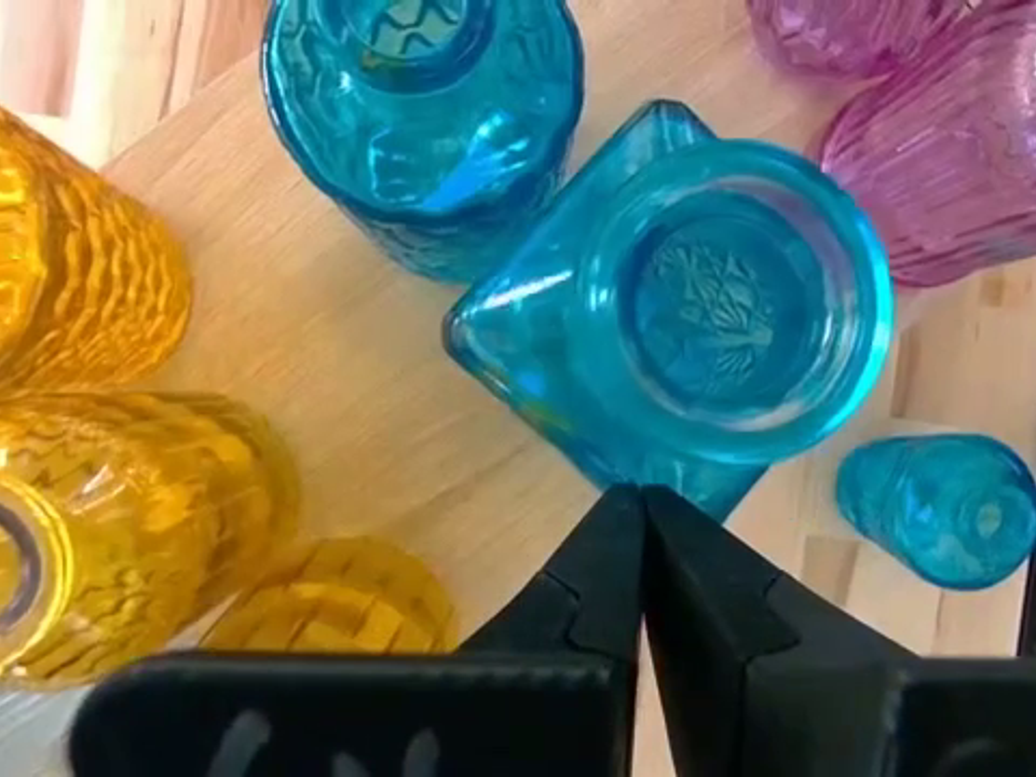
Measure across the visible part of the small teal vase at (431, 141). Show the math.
Physical size ~ 5.6 cm
Endpoints: (283, 141), (568, 141)
Apparent size = 568 - 283 = 285 px
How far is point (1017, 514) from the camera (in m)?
0.299
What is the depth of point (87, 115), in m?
0.344
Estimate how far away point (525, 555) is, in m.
0.222
